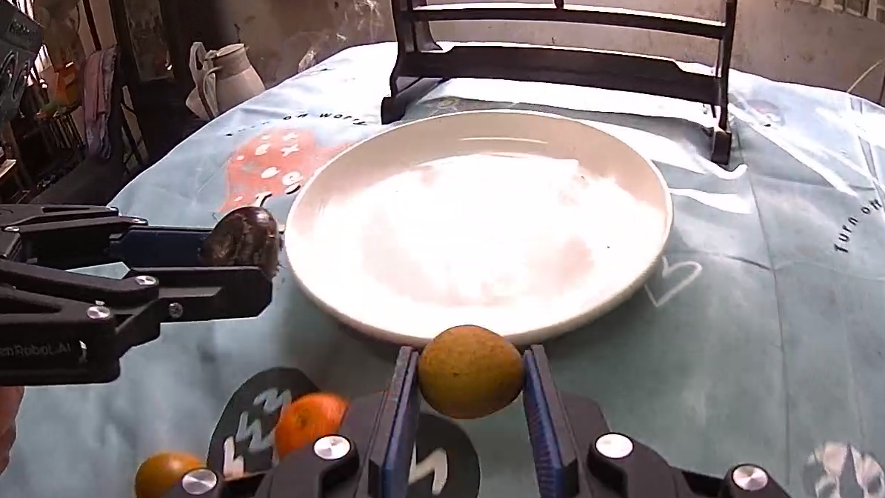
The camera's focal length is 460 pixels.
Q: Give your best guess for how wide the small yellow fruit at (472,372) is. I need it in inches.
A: 1.0 in.
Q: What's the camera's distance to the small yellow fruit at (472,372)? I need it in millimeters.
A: 106 mm.
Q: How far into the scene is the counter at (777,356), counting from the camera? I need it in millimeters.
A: 200 mm.
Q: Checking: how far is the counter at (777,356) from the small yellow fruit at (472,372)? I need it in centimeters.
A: 19.1 cm.
